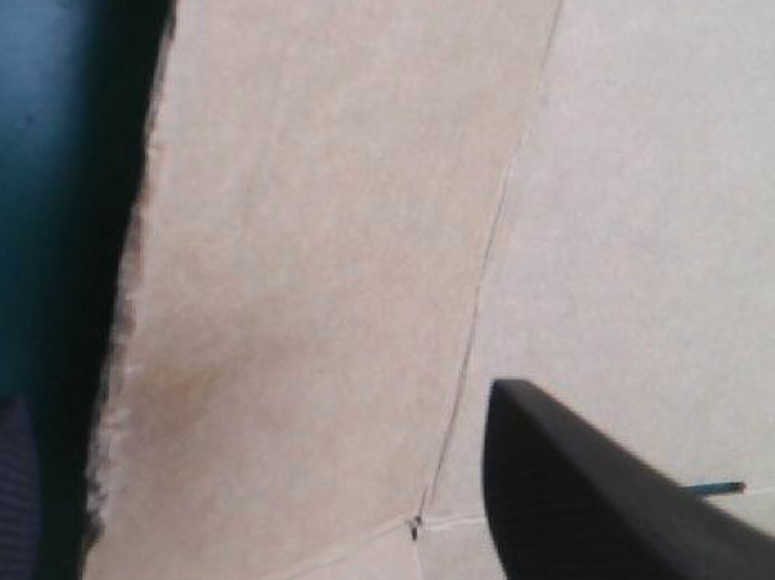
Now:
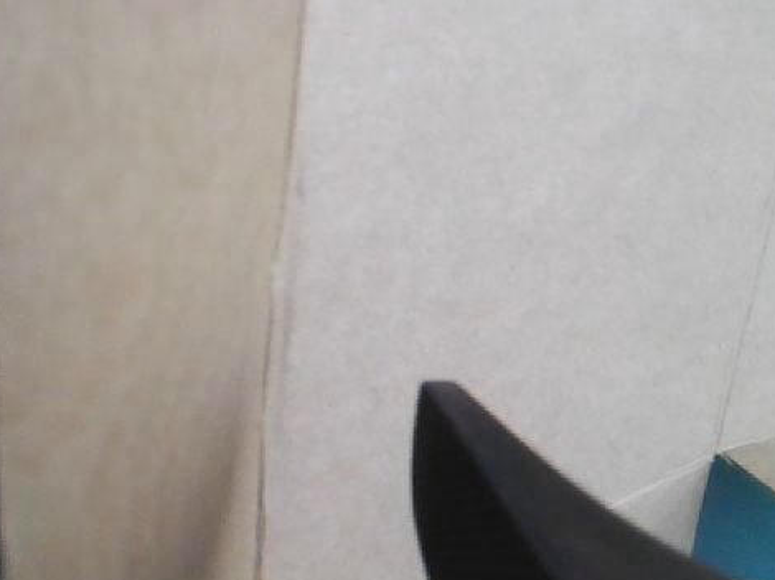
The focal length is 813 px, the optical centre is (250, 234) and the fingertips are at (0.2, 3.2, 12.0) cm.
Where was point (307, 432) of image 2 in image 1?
[512, 314]
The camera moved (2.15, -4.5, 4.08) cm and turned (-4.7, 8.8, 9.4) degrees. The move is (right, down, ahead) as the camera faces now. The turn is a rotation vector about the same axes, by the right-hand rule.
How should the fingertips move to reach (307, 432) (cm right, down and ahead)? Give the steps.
Match in image 1: (512, 314)
Lens distortion: small
Corrected for the turn = (512, 314) rotated by (4.7, -8.8, -9.4) degrees = (383, 213)
Shift in y = 213 − 432 = -219 px
Pixels from centre = 213 − 234 = -21 px
Depth = (focal length × move down − pixels from centre × move ahead) / shift = (813 × (-4.5) − (-21) × 4.08) / (-219) = (-3658.5 − (-85.68)) / (-219) = -3572.82 / (-219) = 16.3 cm
Right of the camera = (x − centre x) × depth / focal length = (307 − 250) × 16.3 / 813 = 1.1 cm
Down from the camera = (y − centre y) × depth / focal length = (432 − 234) × 16.3 / 813 = 4.0 cm
From the fingertips = (right, down, depth) − fingertips = (1.1, 4.0, 16.3) − (0.2, 3.2, 12.0) = (0.9, 0.8, 4.3) cm
Would the fingertips close on that exact spot? no
